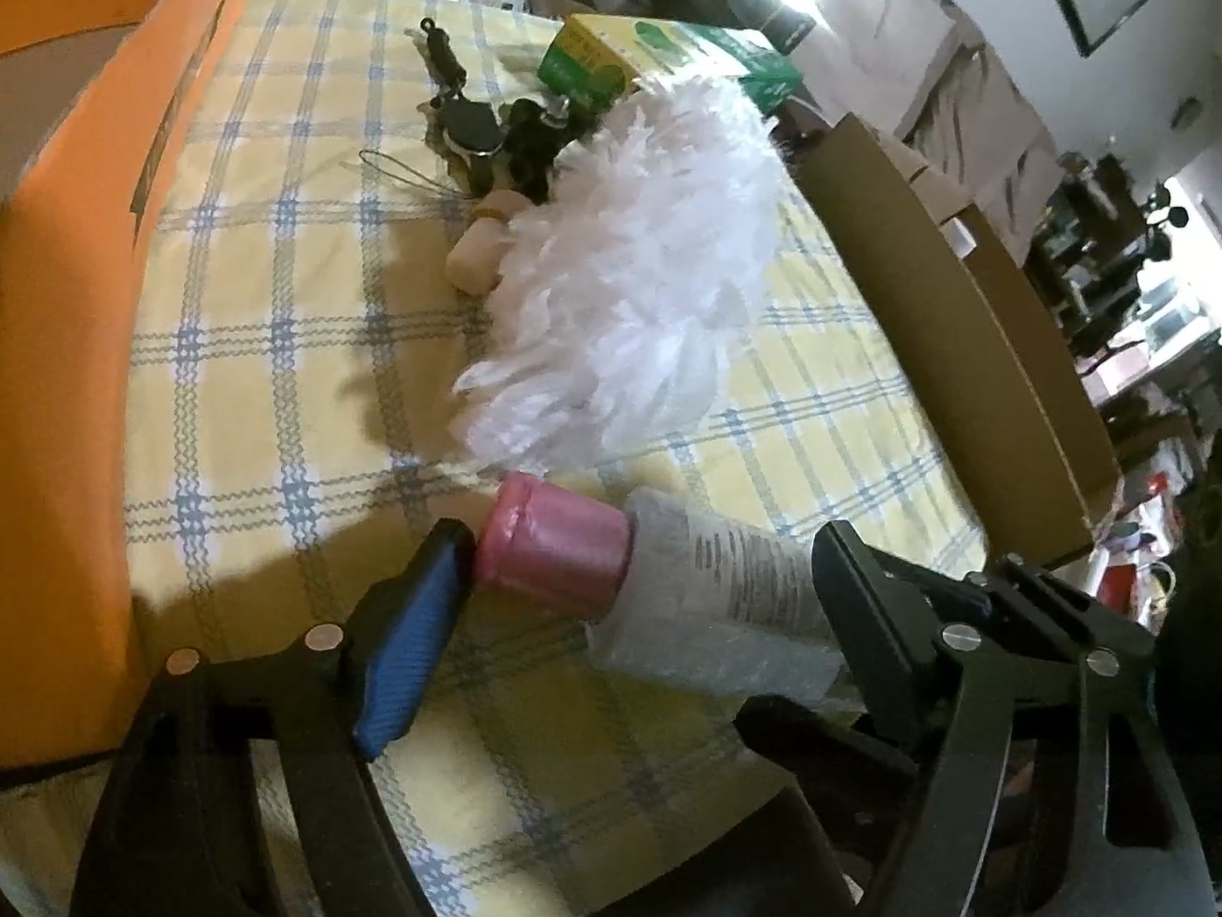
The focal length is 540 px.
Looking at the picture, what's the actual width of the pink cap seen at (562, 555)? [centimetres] 3.0 centimetres
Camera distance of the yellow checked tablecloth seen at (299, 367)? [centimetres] 12.3 centimetres
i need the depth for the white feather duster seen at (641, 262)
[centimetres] 11.8 centimetres
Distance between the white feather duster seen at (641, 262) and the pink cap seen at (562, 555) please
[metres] 0.065 metres
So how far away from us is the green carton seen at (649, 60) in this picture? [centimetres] 22.6 centimetres
